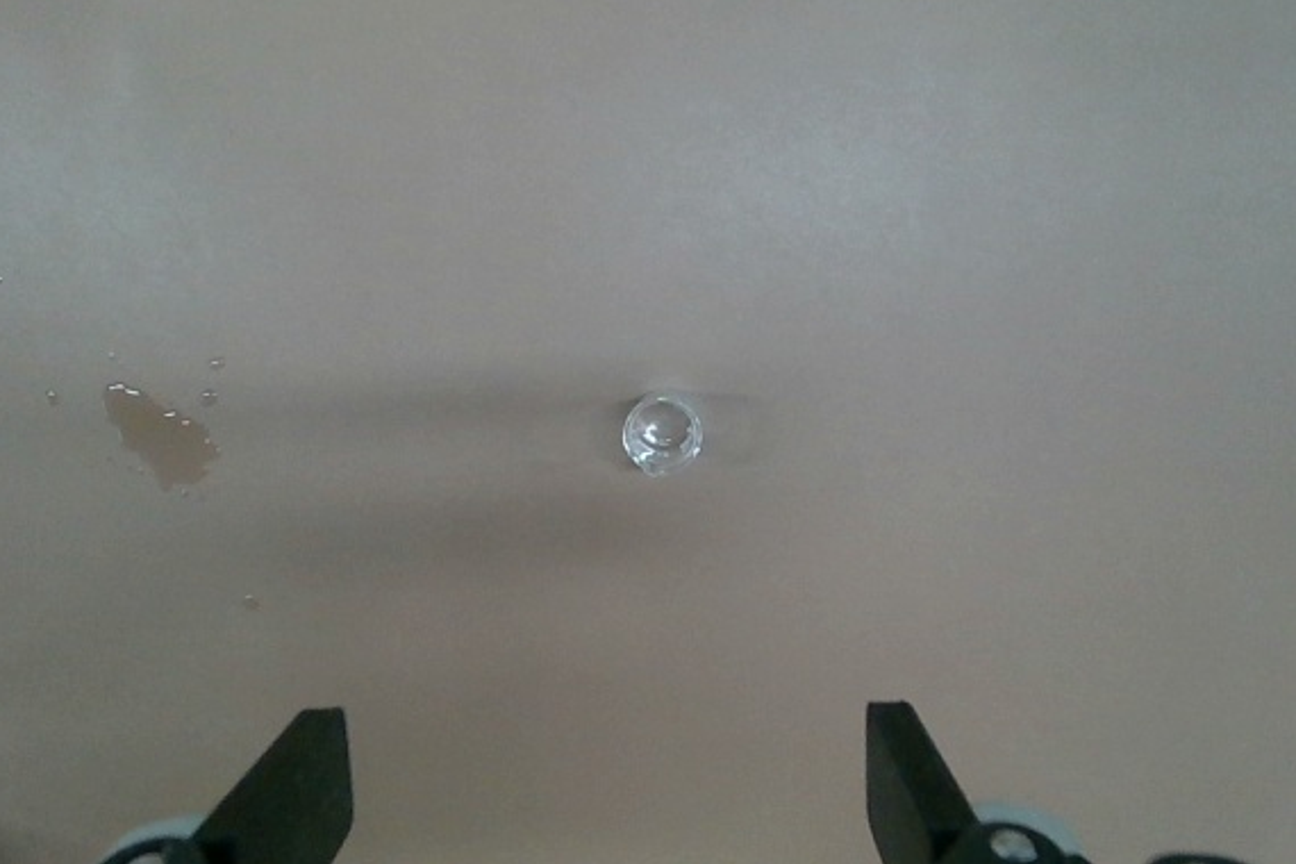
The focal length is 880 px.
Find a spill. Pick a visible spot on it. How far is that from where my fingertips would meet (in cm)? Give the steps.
Where the fingertips would meet: pixel (611, 717), depth ≈ 16.4 cm
Spill: pixel (176, 449), depth ≈ 63.1 cm
Forward = object depth - fingertip depth = 63.1 - 16.4 = 46.7 cm
Right of the fingertips ≈ -34.5 cm
Down from the fingertips ≈ -2.2 cm
Straight-line distance = √(forward² + right² + down²) = √(46.7² + (-34.5)² + (-2.2)²) = 58.1 cm
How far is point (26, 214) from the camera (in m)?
0.606
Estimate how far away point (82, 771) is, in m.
0.671
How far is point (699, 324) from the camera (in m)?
0.611
